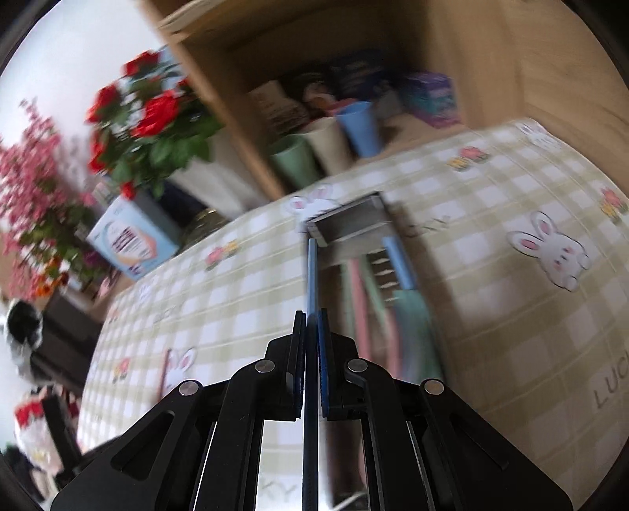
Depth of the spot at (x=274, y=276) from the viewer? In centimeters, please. 30.4 centimeters.
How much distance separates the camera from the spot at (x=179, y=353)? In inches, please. 11.5 inches.
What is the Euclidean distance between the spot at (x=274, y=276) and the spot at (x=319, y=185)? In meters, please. 0.174 meters.
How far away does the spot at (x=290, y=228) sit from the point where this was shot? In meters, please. 0.358 meters.
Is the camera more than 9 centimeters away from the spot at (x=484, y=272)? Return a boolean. True
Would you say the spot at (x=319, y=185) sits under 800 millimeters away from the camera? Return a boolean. True
